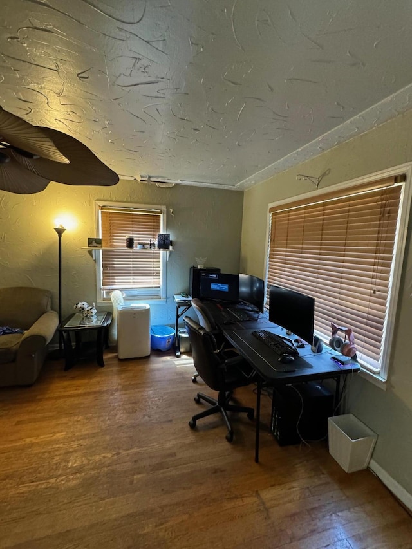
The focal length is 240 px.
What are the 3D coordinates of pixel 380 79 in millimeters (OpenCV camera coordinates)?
(910, -1015, 1239)

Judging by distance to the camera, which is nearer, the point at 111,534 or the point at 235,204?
the point at 111,534

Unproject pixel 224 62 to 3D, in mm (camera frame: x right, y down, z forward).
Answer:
(94, -1050, 1180)

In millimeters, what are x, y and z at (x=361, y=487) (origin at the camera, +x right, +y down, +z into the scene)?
(1043, 1430, 1598)

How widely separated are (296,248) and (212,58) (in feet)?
6.24

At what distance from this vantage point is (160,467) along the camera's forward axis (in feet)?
5.54

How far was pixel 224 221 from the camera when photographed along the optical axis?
3.86m

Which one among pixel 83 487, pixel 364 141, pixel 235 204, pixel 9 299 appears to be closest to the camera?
pixel 83 487

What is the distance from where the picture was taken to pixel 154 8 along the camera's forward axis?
35.9 inches

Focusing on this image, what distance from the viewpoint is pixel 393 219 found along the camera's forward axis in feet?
5.27

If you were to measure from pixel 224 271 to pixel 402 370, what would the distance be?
8.90ft

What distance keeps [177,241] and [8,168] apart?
2432mm

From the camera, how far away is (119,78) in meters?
1.32

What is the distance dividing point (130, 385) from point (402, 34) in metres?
3.23

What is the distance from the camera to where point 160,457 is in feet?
5.78

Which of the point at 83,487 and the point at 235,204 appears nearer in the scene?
the point at 83,487

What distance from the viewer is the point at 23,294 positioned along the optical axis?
3.07m

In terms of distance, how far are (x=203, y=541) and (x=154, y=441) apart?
759mm

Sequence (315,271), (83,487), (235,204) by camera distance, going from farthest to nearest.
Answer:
(235,204)
(315,271)
(83,487)

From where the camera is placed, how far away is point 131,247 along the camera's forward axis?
3.45 m

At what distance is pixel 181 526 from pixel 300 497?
759 millimetres

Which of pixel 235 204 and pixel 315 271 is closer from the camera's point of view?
pixel 315 271

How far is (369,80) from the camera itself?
125 cm
